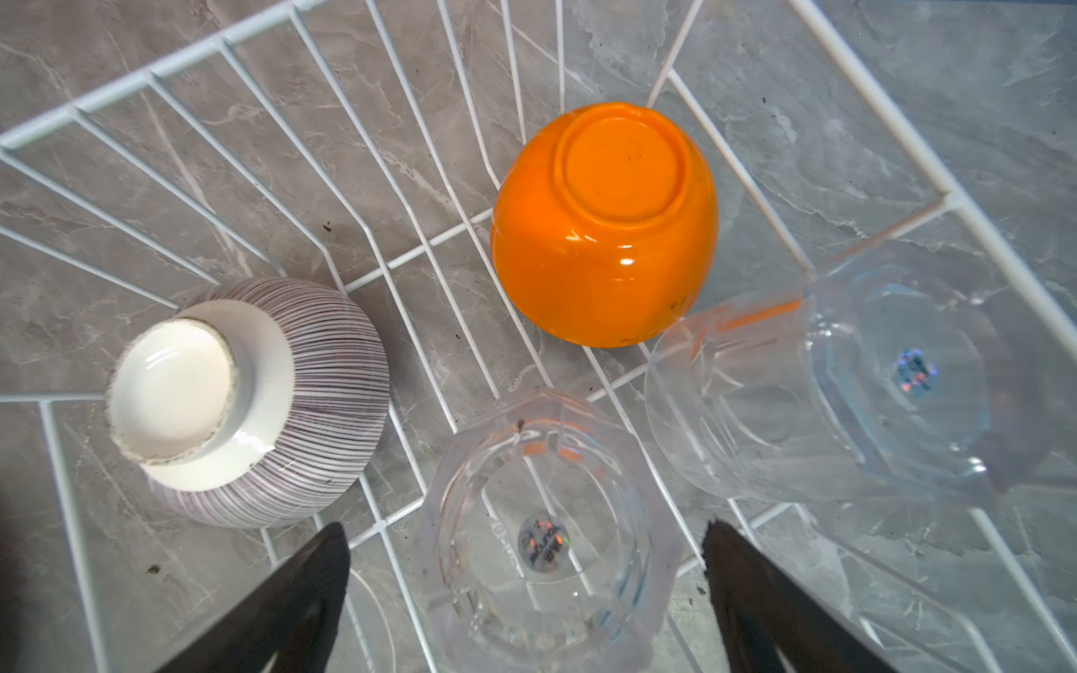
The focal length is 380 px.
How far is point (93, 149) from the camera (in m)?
0.257
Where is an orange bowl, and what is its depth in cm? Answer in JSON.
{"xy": [606, 227], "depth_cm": 14.6}
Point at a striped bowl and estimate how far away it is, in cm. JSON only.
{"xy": [245, 401], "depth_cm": 14.1}
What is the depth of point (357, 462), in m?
0.177
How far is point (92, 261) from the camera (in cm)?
24.0
